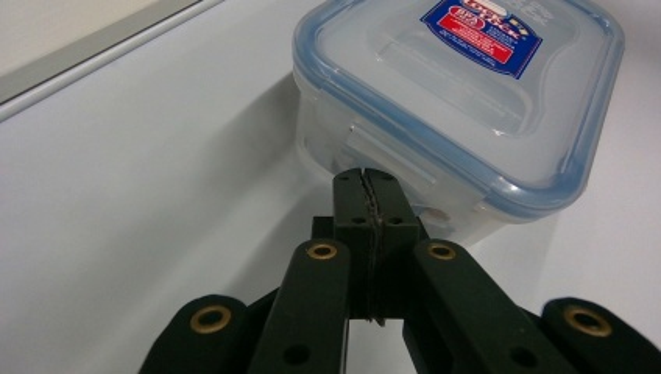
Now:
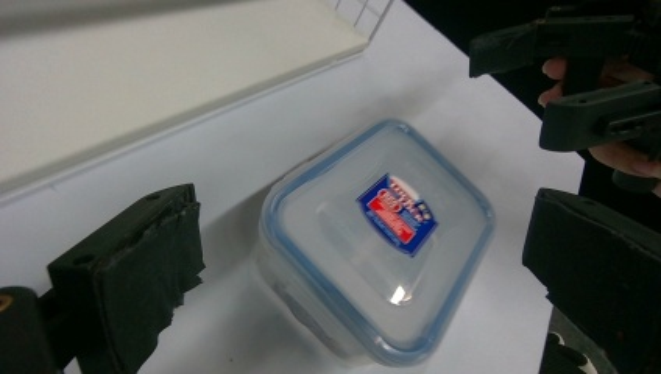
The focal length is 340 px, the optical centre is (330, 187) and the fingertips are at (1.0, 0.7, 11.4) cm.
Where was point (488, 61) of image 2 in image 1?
out of view
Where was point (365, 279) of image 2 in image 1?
[457, 107]
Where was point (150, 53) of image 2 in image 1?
out of view
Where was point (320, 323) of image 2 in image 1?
[409, 182]
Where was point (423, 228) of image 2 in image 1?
[523, 45]
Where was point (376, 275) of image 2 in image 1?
[471, 102]
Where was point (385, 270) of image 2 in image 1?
[483, 95]
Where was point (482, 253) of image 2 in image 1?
[614, 71]
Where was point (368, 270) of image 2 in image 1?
[459, 97]
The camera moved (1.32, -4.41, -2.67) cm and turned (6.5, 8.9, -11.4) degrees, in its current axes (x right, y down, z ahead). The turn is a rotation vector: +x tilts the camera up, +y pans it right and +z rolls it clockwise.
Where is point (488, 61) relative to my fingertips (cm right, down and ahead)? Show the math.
Match in image 1: out of view, so can't triangulate
Depth: about 21.3 cm
Right of the camera = (x - centre x) * depth / focal length = (488 - 330) * 21.3 / 340 = 9.9 cm
Down from the camera = (y - centre y) * depth / focal length = (61 - 187) * 21.3 / 340 = -7.9 cm
From the fingertips = (right, down, depth) - fingertips = (9.9, -7.9, 21.3) - (1.0, 0.7, 11.4) = (8.9, -8.6, 9.9) cm
Would the fingertips close on that exact spot? no
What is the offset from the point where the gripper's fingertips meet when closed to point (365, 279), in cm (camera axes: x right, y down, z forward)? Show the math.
Match in image 1: (457, 107)
Lens distortion: small
Corrected for the turn = (457, 107) rotated by (-6.5, -8.9, 11.4) degrees = (407, 169)
Shift in y = 169 - 279 = -110 px
Pixels from centre = 169 - 187 = -18 px
Depth = (focal length * move down - pixels from centre * move ahead) / shift = (340 * (-4.41) - (-18) * (-2.67)) / (-110) = (-1499.4 - 48.06) / (-110) = -1547.46 / (-110) = 14.1 cm
Right of the camera = (x - centre x) * depth / focal length = (365 - 330) * 14.1 / 340 = 1.5 cm
Down from the camera = (y - centre y) * depth / focal length = (279 - 187) * 14.1 / 340 = 3.8 cm
From the fingertips = (right, down, depth) - fingertips = (1.5, 3.8, 14.1) - (1.0, 0.7, 11.4) = (0.5, 3.1, 2.7) cm
Would the fingertips close on that exact spot? no
